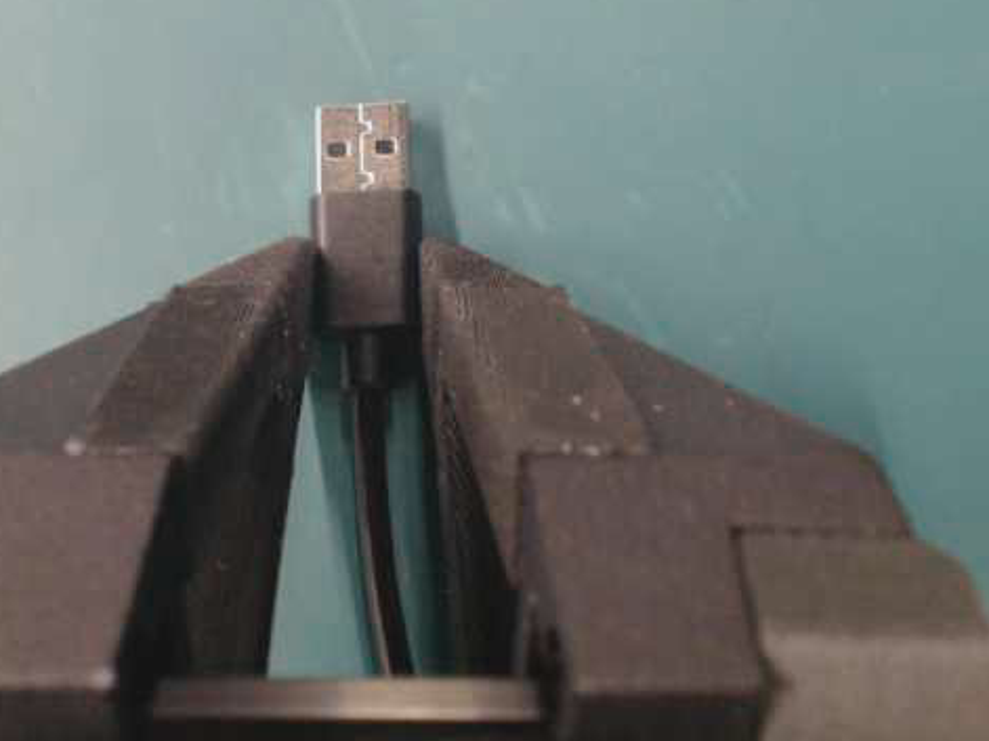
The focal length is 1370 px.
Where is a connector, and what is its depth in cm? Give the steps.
Location: (368, 206)
Endpoints: (358, 106), (373, 328)
Apparent size = sqrt((373 - 358)**2 + (328 - 106)**2) = 223 px
Actual size ~ 2.4 cm
Depth = focal length * actual size / apparent size = 1370 * 2.4 / 223 = 14.7 cm
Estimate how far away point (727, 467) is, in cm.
7.2
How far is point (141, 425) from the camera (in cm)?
7.6
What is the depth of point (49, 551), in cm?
6.3
